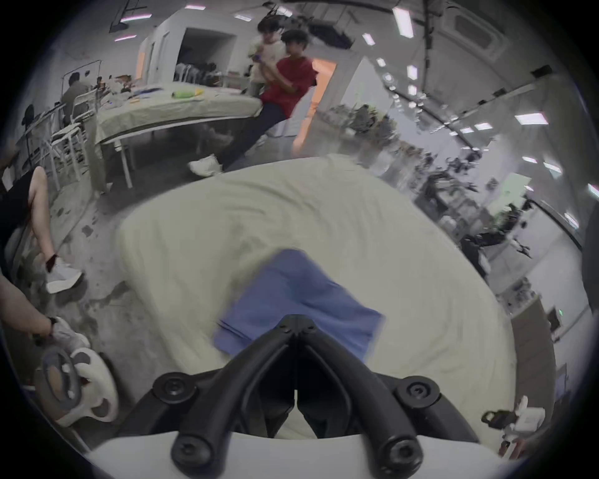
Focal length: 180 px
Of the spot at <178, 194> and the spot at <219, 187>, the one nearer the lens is the spot at <178, 194>.
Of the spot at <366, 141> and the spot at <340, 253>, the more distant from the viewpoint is the spot at <366, 141>.
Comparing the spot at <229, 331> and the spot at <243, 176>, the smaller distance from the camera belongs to the spot at <229, 331>.
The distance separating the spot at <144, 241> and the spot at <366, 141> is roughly 6.78 m.
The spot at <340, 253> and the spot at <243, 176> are 0.34 m apart.
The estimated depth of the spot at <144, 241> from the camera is 0.24 m.
